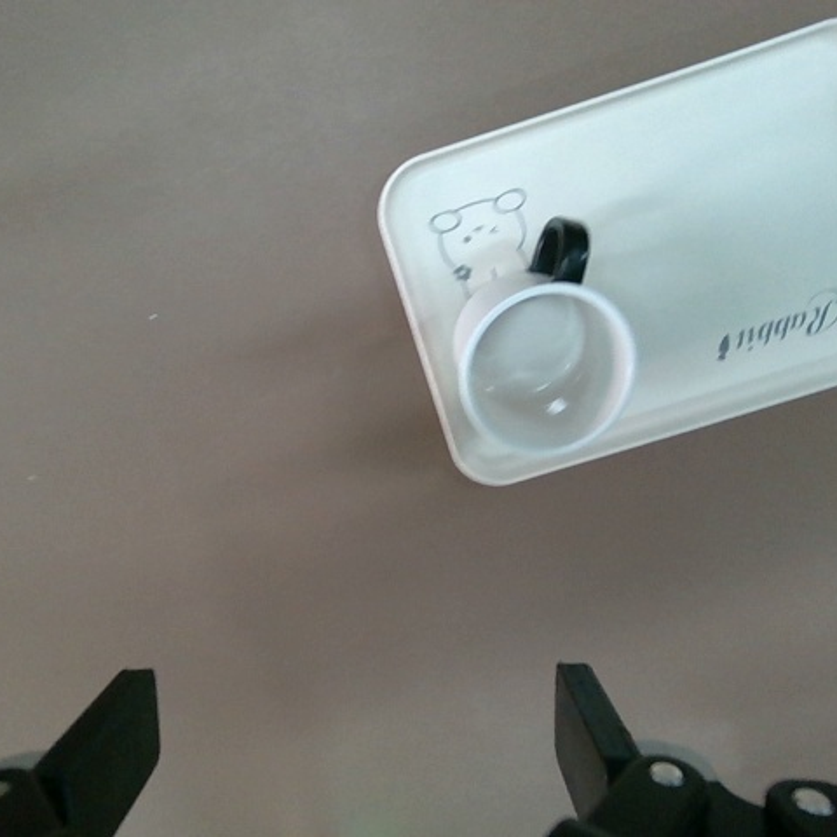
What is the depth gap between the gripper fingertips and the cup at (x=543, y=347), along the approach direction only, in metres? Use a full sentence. Along the gripper's pointing direction, the cup at (x=543, y=347) lies ahead of the fingertips by 0.283 metres.
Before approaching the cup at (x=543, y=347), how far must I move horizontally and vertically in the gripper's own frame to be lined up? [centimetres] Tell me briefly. The gripper should go 10.0 centimetres right and 8.8 centimetres up.
